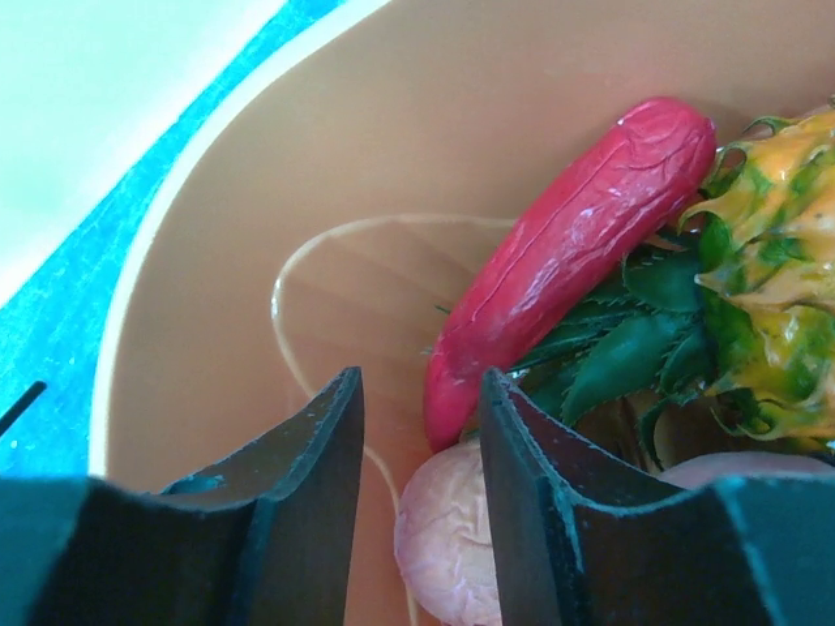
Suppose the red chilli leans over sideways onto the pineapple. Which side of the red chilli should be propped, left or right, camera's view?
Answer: right
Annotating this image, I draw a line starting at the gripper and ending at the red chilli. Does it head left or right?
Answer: right
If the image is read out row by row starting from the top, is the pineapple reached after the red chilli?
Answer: yes
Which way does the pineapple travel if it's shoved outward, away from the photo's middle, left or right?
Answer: right
